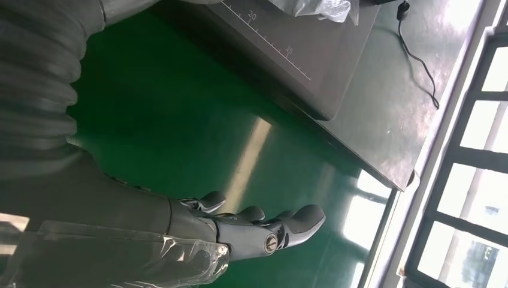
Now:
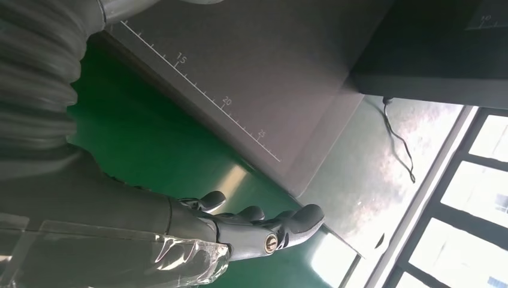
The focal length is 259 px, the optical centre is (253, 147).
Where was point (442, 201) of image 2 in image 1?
[461, 144]
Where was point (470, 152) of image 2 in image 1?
[483, 89]
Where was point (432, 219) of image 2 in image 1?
[454, 165]
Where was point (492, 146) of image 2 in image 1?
[506, 78]
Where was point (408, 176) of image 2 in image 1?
[431, 101]
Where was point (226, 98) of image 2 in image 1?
[250, 13]
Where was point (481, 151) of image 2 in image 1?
[495, 87]
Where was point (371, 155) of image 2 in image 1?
[392, 80]
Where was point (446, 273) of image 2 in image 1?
[477, 214]
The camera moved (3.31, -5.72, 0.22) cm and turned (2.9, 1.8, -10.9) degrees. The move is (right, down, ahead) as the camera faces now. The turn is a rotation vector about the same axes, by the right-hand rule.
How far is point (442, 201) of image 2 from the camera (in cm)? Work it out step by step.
Match in image 1: (461, 144)
Lens distortion: small
With the camera's turn undone = (461, 144) rotated by (-2.9, -1.8, 10.9) degrees = (445, 195)
Shift in y = 195 - 201 = -6 px, too small to triangulate
Estimated depth ~ 242.6 cm
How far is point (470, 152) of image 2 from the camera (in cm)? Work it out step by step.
Match in image 1: (483, 89)
Lens distortion: small
With the camera's turn undone = (483, 89) rotated by (-2.9, -1.8, 10.9) degrees = (473, 146)
Shift in y = 146 - 152 = -6 px, too small to triangulate
Estimated depth ~ 252.3 cm
